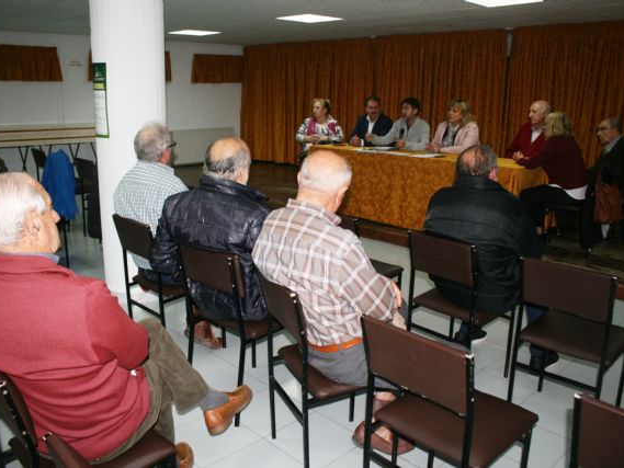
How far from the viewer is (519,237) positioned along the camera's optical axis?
268 cm

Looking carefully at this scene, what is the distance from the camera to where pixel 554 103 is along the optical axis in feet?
25.3

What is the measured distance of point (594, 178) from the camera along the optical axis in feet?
16.0

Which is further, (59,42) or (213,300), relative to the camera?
(59,42)

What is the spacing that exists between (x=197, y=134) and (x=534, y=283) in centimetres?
956

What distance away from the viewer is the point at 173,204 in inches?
105

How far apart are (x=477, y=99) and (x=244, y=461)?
762 centimetres

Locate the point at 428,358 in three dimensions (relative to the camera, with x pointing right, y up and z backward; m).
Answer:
(0.34, -0.36, -1.53)

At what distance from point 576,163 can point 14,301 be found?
15.8 feet

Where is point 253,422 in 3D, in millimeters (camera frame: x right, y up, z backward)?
(-279, -904, -2493)

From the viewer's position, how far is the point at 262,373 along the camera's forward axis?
293 cm

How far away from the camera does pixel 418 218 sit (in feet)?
18.0

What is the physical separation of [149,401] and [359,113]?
29.5ft

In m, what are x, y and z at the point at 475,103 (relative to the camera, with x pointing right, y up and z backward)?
(2.65, 2.12, -8.52)

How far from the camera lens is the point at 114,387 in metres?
1.46

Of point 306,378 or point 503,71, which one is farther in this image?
point 503,71

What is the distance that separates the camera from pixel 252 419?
2519mm

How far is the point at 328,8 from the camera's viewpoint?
6.03 m

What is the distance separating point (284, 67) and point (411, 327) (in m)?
8.98

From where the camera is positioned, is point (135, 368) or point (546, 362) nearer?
point (135, 368)

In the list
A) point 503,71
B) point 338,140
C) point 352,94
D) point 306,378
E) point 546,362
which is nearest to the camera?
point 306,378

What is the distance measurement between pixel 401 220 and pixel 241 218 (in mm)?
3410

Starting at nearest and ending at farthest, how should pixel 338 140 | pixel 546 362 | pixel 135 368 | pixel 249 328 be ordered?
pixel 135 368
pixel 249 328
pixel 546 362
pixel 338 140
